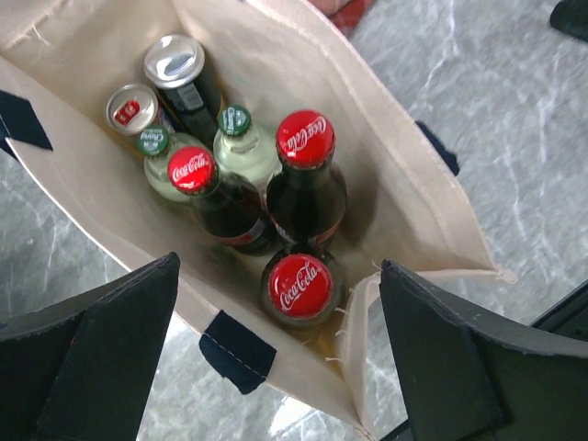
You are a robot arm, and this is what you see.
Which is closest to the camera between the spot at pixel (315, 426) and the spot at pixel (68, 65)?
the spot at pixel (68, 65)
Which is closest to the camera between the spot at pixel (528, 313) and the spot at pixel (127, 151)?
the spot at pixel (127, 151)
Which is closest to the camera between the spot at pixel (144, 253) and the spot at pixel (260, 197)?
the spot at pixel (144, 253)
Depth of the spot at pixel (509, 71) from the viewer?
47.1 centimeters
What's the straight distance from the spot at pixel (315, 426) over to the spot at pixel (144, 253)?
31.0 centimeters
